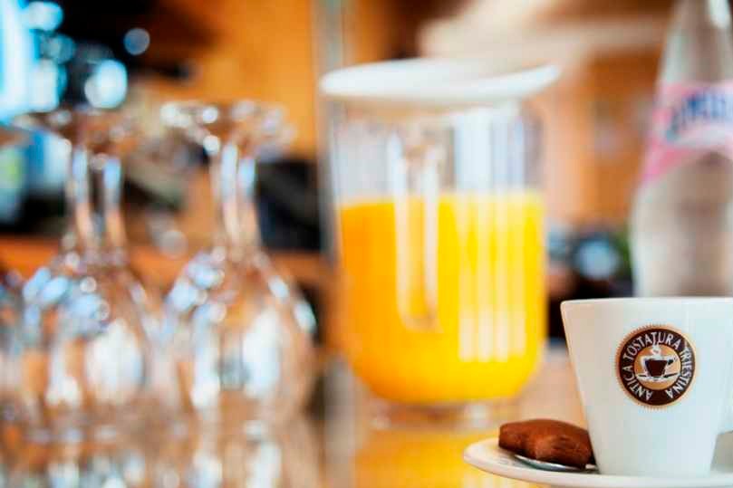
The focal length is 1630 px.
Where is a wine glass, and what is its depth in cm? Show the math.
Pixel: (81, 305)
Opposite edges: (81, 108), (83, 427)
Apparent size = sqrt((83 - 81)**2 + (427 - 108)**2) = 319 px
True size ~ 16.1 cm
Depth = focal length * true size / apparent size = 1630 * 16.1 / 319 = 82.3 cm
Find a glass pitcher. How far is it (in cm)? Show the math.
Pixel: (438, 226)
Opposite edges: (429, 60), (449, 404)
Apparent size = sqrt((449 - 429)**2 + (404 - 60)**2) = 345 px
True size ~ 18.7 cm
Depth = focal length * true size / apparent size = 1630 * 18.7 / 345 = 88.4 cm
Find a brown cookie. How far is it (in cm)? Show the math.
Pixel: (547, 441)
Opposite edges: (499, 432), (592, 450)
Apparent size = sqrt((592 - 499)**2 + (450 - 432)**2) = 95 px
True size ~ 3.5 cm
Depth = focal length * true size / apparent size = 1630 * 3.5 / 95 = 60.1 cm
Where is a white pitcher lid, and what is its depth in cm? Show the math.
Pixel: (438, 82)
Opposite edges: (319, 86), (558, 75)
Apparent size = sqrt((558 - 319)**2 + (86 - 75)**2) = 239 px
True size ~ 12.5 cm
Depth = focal length * true size / apparent size = 1630 * 12.5 / 239 = 85.3 cm
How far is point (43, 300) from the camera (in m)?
0.818
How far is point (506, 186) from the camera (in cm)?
89.8
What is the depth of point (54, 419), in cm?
82.1
